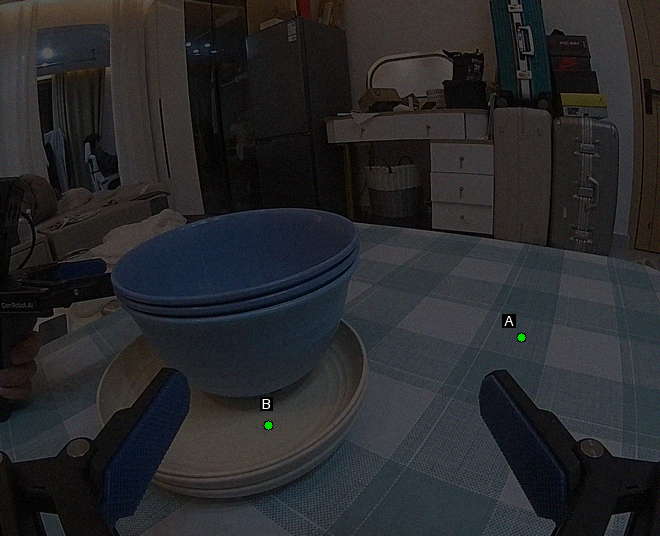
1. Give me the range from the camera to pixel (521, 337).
around 0.34 metres
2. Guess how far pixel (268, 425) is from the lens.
around 0.26 metres
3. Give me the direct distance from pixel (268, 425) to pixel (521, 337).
around 0.27 metres
